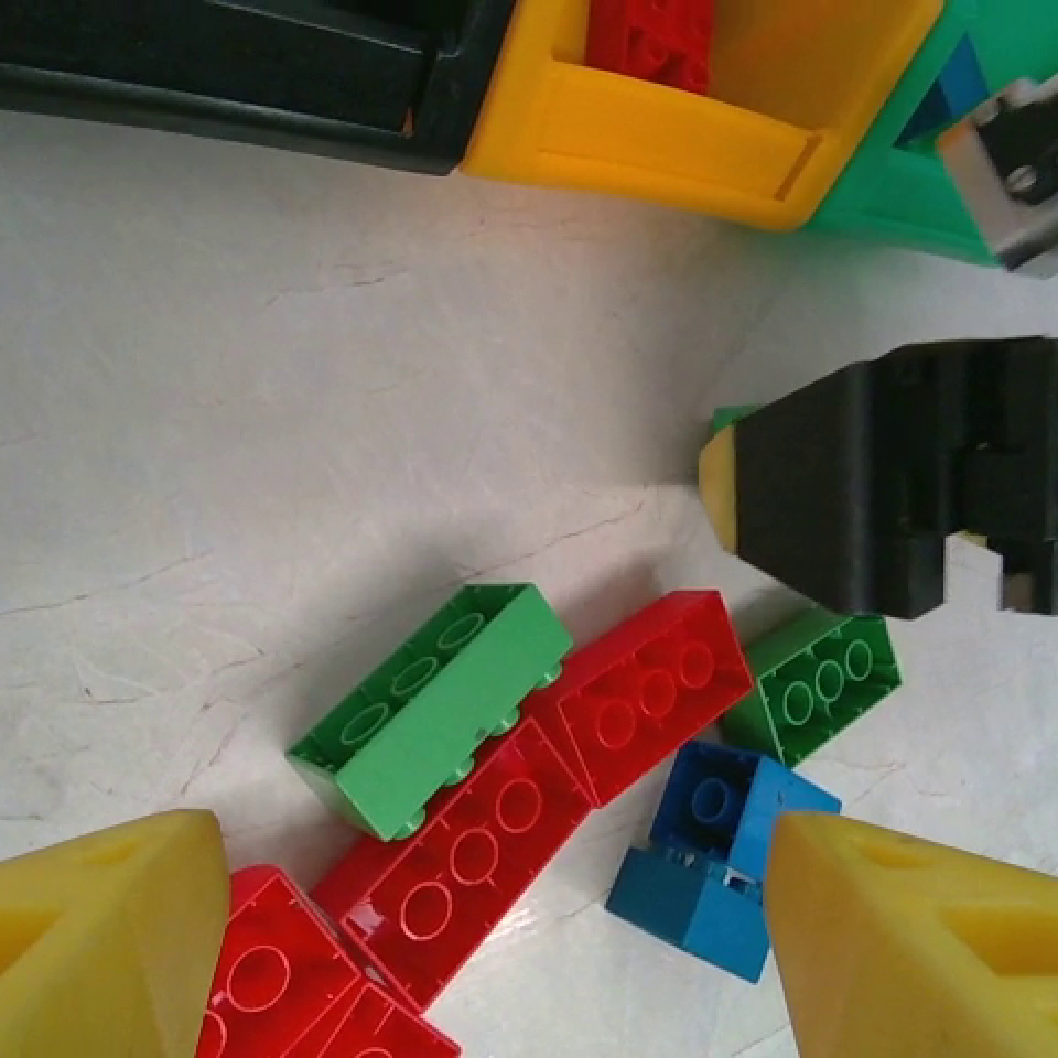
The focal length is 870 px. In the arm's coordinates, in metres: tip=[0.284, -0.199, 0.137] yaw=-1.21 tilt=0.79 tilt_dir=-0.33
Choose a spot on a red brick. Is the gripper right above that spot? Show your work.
Red brick: pixel (646, 691)
Spot straight below the gripper: (205, 751)
Error right in the image ≈ 0.113 m
Error up in the image ≈ 0.010 m
Image right, in the arm's axes = (cos(yaw), sin(yaw)) = (cos(-1.21), sin(-1.21)) = (0.353, -0.936)
Image up, in the arm's axes = (-sin(yaw), cos(yaw)) = (0.936, 0.353)
Move = error right × image right + error up × image up = 0.113 × (0.353, -0.936) + 0.010 × (0.936, 0.353) = (0.049, -0.102) m
Target = tip + move = (0.284, -0.199) + (0.049, -0.102) = (0.333, -0.301) m
Length of the move = √(0.049² + (-0.102)²) = 0.113 m
Lined up (within 0.02 m)? 0.113 ≥ 0.02, so no
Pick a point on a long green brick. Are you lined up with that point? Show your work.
Long green brick: pixel (435, 706)
Spot straight below the gripper: (205, 751)
Error right in the image ≈ 0.040 m
Error up in the image ≈ 0.010 m
Image right, in the arm's axes = (cos(yaw), sin(yaw)) = (cos(-1.21), sin(-1.21)) = (0.353, -0.936)
Image up, in the arm's axes = (-sin(yaw), cos(yaw)) = (0.936, 0.353)
Move = error right × image right + error up × image up = 0.040 × (0.353, -0.936) + 0.010 × (0.936, 0.353) = (0.023, -0.034) m
Target = tip + move = (0.284, -0.199) + (0.023, -0.034) = (0.307, -0.233) m
Length of the move = √(0.023² + (-0.034)²) = 0.041 m
Lined up (within 0.02 m)? 0.041 ≥ 0.02, so no
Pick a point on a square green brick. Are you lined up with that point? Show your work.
Square green brick: pixel (818, 684)
Spot straight below the gripper: (205, 751)
Error right in the image ≈ 0.188 m
Error up in the image ≈ 0.008 m
Image right, in the arm's axes = (cos(yaw), sin(yaw)) = (cos(-1.21), sin(-1.21)) = (0.353, -0.936)
Image up, in the arm's axes = (-sin(yaw), cos(yaw)) = (0.936, 0.353)
Move = error right × image right + error up × image up = 0.188 × (0.353, -0.936) + 0.008 × (0.936, 0.353) = (0.074, -0.173) m
Target = tip + move = (0.284, -0.199) + (0.074, -0.173) = (0.358, -0.372) m
Length of the move = √(0.074² + (-0.173)²) = 0.188 m
Lined up (within 0.02 m)? 0.188 ≥ 0.02, so no
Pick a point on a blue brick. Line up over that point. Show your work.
Blue brick: pixel (702, 860)
Spot straight below the gripper: (205, 751)
Error right in the image ≈ 0.127 m
Error up in the image ≈ -0.036 m
Image right, in the arm's axes = (cos(yaw), sin(yaw)) = (cos(-1.21), sin(-1.21)) = (0.353, -0.936)
Image up, in the arm's axes = (-sin(yaw), cos(yaw)) = (0.936, 0.353)
Move = error right × image right + error up × image up = 0.127 × (0.353, -0.936) + (-0.036) × (0.936, 0.353) = (0.011, -0.132) m
Target = tip + move = (0.284, -0.199) + (0.011, -0.132) = (0.295, -0.331) m
Length of the move = √(0.011² + (-0.132)²) = 0.132 m
Lined up before moving (within 0.02 m)? 0.132 ≥ 0.02, so no
